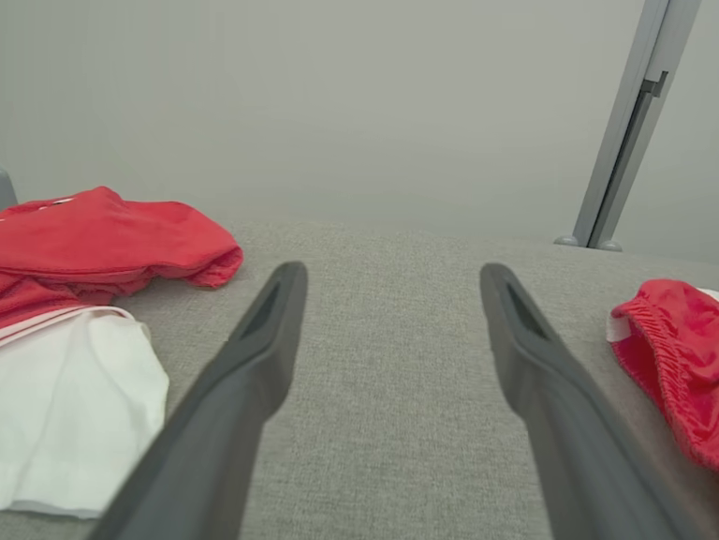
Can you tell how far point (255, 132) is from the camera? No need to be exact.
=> Point (255, 132) sits about 70 cm away.
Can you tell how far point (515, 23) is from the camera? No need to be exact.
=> Point (515, 23) sits about 56 cm away.
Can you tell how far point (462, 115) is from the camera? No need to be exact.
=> Point (462, 115) sits about 63 cm away.
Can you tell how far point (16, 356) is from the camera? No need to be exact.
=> Point (16, 356) sits about 23 cm away.
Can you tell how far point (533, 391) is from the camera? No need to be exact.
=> Point (533, 391) sits about 8 cm away.
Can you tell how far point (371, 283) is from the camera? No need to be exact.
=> Point (371, 283) sits about 34 cm away.
